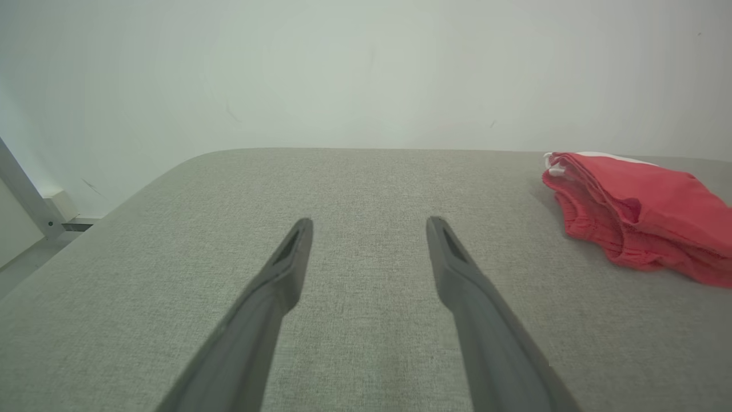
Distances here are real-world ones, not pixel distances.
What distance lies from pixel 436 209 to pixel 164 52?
26.97 inches

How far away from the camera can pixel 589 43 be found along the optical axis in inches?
21.43

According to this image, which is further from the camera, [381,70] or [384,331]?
[381,70]

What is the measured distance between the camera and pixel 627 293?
223 mm

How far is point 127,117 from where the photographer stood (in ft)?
2.186

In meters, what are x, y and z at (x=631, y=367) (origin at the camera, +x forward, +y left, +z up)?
(0.182, -0.182, -0.103)

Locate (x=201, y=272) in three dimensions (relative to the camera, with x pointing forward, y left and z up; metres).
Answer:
(0.249, 0.151, -0.049)

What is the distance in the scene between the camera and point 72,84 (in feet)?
2.056

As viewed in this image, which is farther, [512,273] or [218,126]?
[218,126]

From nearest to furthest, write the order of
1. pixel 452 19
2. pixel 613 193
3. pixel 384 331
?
pixel 384 331
pixel 613 193
pixel 452 19

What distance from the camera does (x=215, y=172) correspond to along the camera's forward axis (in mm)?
420

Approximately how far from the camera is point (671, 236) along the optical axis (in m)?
0.205

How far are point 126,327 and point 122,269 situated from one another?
7.7 cm

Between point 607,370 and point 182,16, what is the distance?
0.835m

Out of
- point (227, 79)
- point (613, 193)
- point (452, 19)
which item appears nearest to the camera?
point (613, 193)

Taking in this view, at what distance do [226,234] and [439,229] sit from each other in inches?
9.98

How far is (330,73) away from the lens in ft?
1.967

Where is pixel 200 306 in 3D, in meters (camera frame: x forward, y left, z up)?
(0.221, 0.135, -0.072)

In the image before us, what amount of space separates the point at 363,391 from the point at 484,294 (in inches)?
5.51

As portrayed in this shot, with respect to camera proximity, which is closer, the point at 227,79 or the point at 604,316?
the point at 604,316

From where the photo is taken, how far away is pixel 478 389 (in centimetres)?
6.6

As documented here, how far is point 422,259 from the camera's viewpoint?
0.833 ft

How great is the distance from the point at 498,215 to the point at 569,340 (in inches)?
5.47
